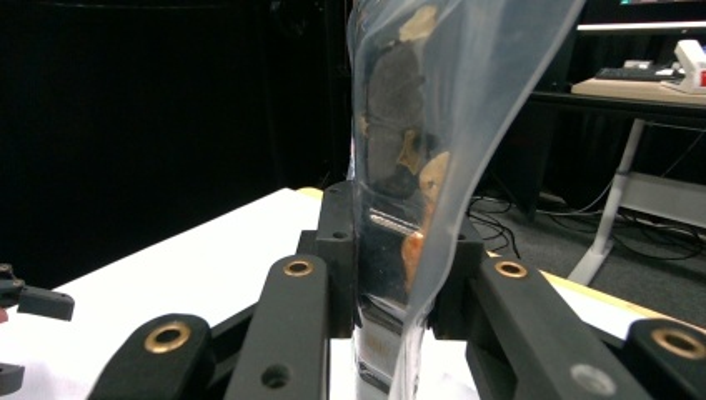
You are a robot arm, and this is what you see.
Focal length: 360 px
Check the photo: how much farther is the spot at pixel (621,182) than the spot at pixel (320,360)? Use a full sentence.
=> Relative to the spot at pixel (320,360), the spot at pixel (621,182) is further back by 1.31 m.
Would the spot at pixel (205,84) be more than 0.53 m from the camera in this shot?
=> yes
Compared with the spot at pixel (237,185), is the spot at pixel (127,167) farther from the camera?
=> no
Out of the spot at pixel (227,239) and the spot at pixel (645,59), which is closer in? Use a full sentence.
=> The spot at pixel (227,239) and the spot at pixel (645,59) differ in depth, and the closer of them is the spot at pixel (227,239).
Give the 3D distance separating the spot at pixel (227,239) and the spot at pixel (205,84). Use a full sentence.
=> The 3D distance between the spot at pixel (227,239) and the spot at pixel (205,84) comes to 0.88 m.
